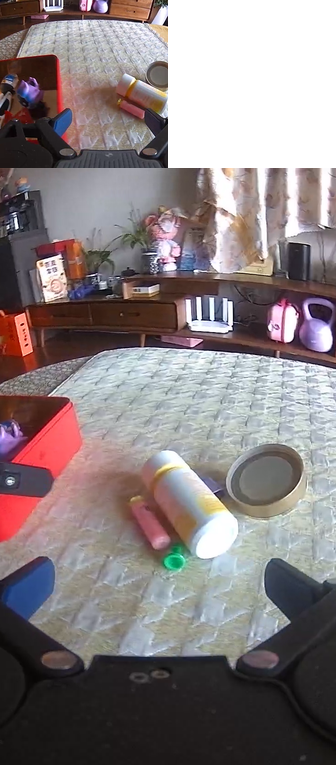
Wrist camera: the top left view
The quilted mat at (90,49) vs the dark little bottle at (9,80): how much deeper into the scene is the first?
129 millimetres.
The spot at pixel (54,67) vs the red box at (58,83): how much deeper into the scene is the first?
70 millimetres.
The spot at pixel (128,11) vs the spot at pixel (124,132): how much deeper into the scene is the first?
1213 millimetres.
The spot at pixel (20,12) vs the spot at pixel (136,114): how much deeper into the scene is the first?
1225 millimetres.
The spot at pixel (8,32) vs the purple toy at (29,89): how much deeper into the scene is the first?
1271 millimetres.
